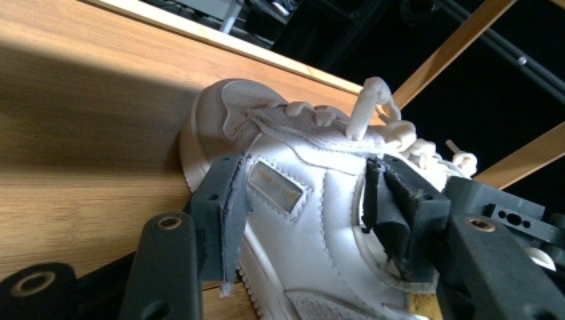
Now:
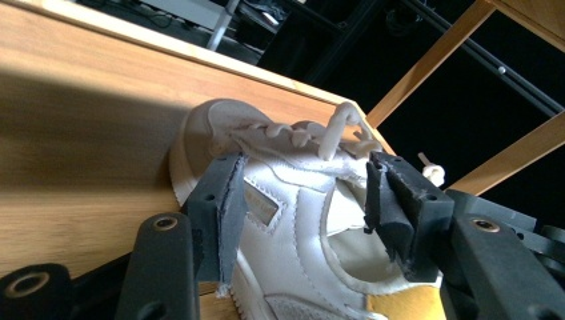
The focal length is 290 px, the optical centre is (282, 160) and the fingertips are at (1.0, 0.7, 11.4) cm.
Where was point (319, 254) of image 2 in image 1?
[351, 245]
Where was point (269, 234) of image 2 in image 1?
[292, 221]
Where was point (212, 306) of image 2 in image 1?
[226, 299]
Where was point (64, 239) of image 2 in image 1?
[66, 224]
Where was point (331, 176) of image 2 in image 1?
[361, 157]
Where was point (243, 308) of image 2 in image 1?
[259, 303]
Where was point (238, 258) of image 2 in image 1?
[255, 249]
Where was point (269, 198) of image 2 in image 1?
[292, 181]
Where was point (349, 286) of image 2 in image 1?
[388, 282]
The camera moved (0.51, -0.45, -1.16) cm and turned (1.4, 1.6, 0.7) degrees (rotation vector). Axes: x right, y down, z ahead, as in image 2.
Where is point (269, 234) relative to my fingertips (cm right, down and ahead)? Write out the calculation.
Same point in image 1: (292, 221)
Lens distortion: small
With the camera's turn undone = (292, 221) rotated by (-1.4, -1.6, -0.7) degrees = (285, 228)
Disparity in x = 285 - 269 = 16 px
Pixels from centre = 285 - 282 = 3 px
Depth = (focal length × move right - pixels from centre × move ahead) / disparity = (290 × 0.51 - 3 × (-1.16)) / 16 = (147.9 - (-3.48)) / 16 = 151.38 / 16 = 9.5 cm
Right of the camera = (x - centre x) × depth / focal length = (269 - 282) × 9.5 / 290 = -0.4 cm
Down from the camera = (y - centre y) × depth / focal length = (234 - 160) × 9.5 / 290 = 2.4 cm
From the fingertips = (right, down, depth) - fingertips = (-0.4, 2.4, 9.5) - (1.0, 0.7, 11.4) = (-1.4, 1.7, -1.9) cm
Between the fingers? maybe
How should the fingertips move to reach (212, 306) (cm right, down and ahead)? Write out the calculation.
Same point in image 1: (226, 299)
Lens distortion: small
With the camera's turn undone = (226, 299) rotated by (-1.4, -1.6, -0.7) degrees = (219, 309)
Disparity in x = 219 - 212 = 7 px, too small to triangulate
Depth ≈ 10.8 cm
Right of the camera = (x - centre x) × depth / focal length = (212 - 282) × 10.8 / 290 = -2.6 cm
Down from the camera = (y - centre y) × depth / focal length = (306 - 160) × 10.8 / 290 = 5.4 cm
From the fingertips = (right, down, depth) - fingertips = (-2.6, 5.4, 10.8) - (1.0, 0.7, 11.4) = (-3.6, 4.7, -0.6) cm
Between the fingers? no
